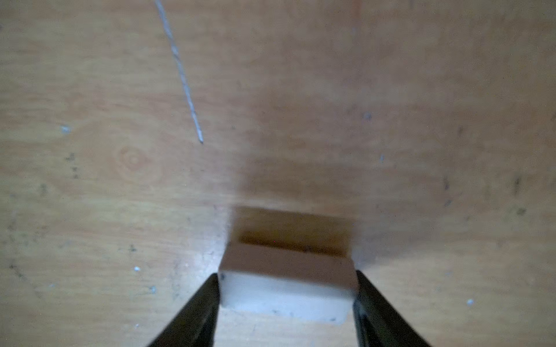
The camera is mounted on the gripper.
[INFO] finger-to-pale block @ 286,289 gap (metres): 0.016
